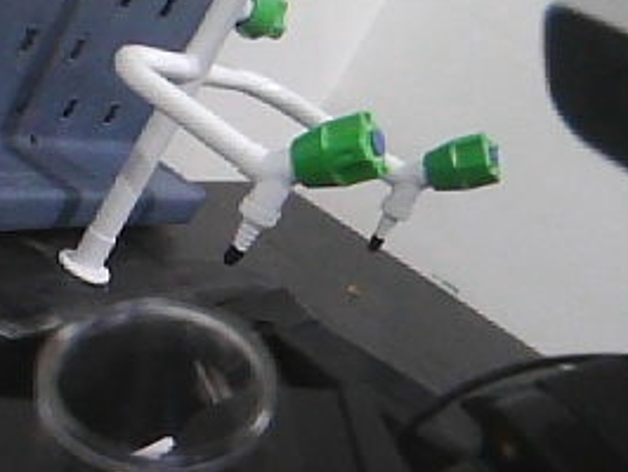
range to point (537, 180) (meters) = 1.464
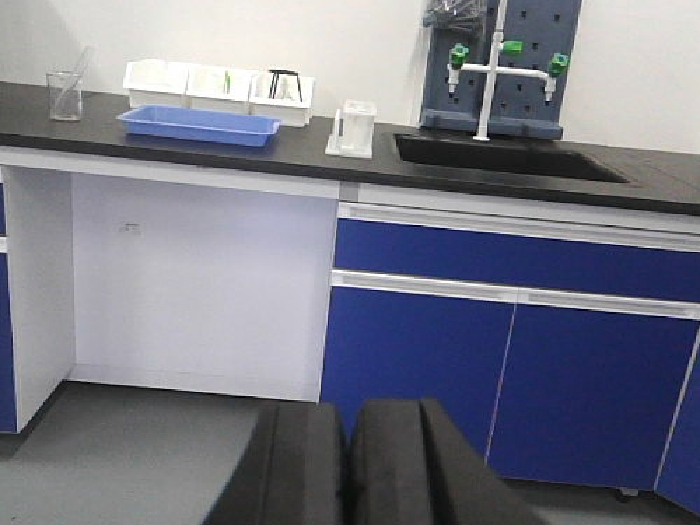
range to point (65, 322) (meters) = 1.801
